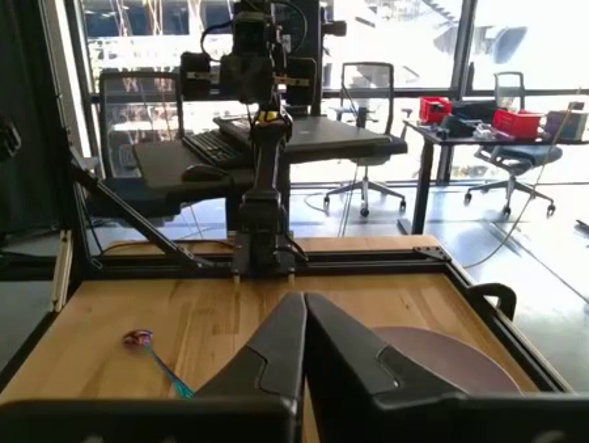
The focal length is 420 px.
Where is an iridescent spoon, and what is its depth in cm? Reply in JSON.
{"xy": [138, 338], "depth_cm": 66.6}
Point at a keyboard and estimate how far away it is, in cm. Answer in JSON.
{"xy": [216, 151], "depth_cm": 145.0}
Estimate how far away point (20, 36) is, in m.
0.653
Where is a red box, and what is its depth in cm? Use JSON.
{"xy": [516, 123], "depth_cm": 242.5}
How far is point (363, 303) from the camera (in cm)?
76.4
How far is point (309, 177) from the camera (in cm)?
396.2
